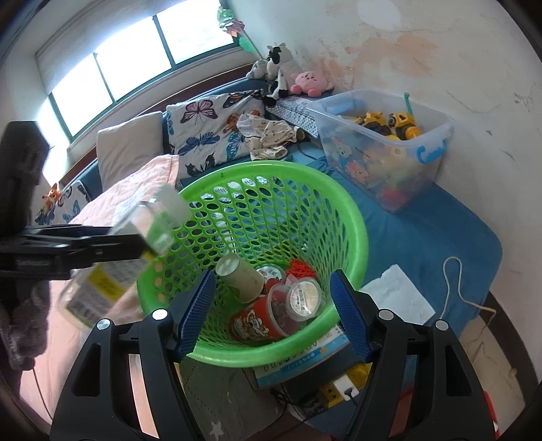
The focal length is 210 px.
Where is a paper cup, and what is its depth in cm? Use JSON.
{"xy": [241, 275], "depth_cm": 35.9}
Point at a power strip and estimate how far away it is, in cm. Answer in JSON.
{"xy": [339, 390], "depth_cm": 25.5}
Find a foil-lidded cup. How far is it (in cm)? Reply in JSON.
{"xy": [303, 299], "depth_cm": 30.3}
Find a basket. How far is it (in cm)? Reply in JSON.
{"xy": [356, 217], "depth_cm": 20.7}
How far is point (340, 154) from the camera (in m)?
0.651
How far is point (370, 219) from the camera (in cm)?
55.4
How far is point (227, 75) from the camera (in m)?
1.292
